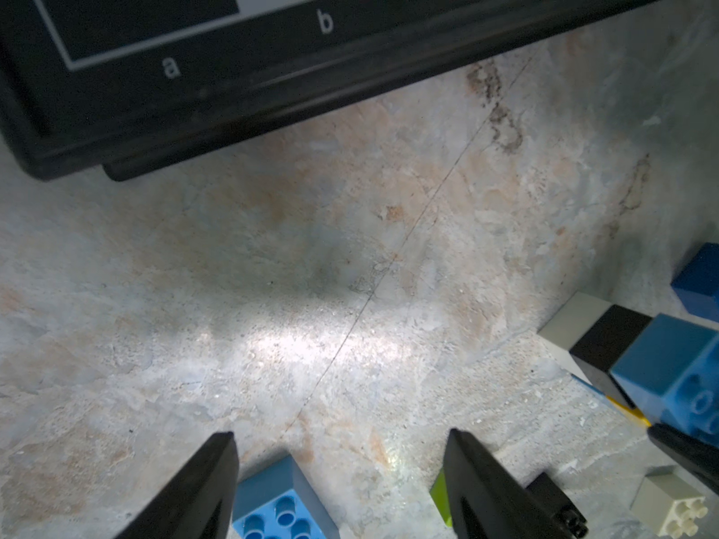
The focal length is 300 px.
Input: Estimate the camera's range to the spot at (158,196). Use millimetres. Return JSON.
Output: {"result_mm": 108}
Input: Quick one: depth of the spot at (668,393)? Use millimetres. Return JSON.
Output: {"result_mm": 135}
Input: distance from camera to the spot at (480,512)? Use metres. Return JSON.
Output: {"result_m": 0.074}
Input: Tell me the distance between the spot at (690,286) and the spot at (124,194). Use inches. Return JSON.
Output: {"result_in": 11.4}
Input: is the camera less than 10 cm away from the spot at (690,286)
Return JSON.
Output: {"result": false}
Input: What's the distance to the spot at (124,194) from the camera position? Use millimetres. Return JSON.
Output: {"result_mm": 105}
